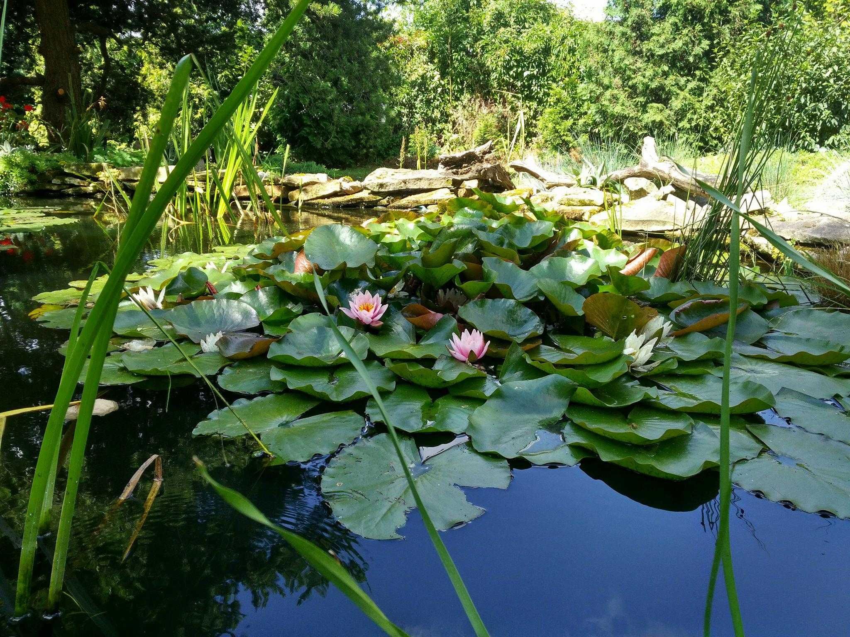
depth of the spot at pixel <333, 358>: 106.7 centimetres
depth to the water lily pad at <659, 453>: 90.5 centimetres
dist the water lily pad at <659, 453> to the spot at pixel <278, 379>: 58.6 centimetres
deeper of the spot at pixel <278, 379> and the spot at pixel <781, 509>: the spot at pixel <278, 379>
